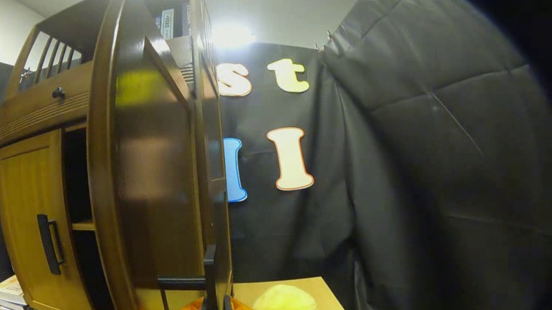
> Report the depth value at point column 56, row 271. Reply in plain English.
Roughly 253 millimeters.
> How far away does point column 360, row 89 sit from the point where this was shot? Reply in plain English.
Somewhere near 943 millimeters.
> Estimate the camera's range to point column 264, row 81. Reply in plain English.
It's about 1221 millimeters away.
